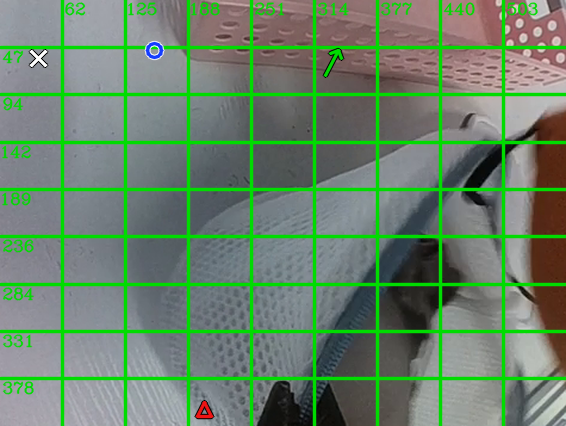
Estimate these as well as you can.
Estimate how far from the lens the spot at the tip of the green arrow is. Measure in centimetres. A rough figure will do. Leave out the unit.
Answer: 22
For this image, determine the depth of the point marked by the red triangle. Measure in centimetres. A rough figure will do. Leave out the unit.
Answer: 22
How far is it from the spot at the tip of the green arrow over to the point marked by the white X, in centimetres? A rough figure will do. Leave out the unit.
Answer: 18
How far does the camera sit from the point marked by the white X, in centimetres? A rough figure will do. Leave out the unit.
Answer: 20
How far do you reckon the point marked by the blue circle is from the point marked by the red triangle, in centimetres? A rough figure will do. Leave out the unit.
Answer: 21
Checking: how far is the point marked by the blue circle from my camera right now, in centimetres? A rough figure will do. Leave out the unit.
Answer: 22
